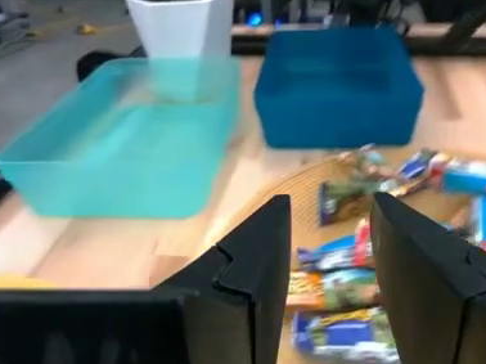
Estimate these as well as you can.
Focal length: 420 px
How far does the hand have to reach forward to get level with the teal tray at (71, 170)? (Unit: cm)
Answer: For the fingertips to be even with the teal tray at (71, 170), the arm must advance 22.1 centimetres.
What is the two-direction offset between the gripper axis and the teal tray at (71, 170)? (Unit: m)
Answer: To center the teal tray at (71, 170) on the tool axis, the gripper moves 0.200 metres to the left and 0.085 metres down.
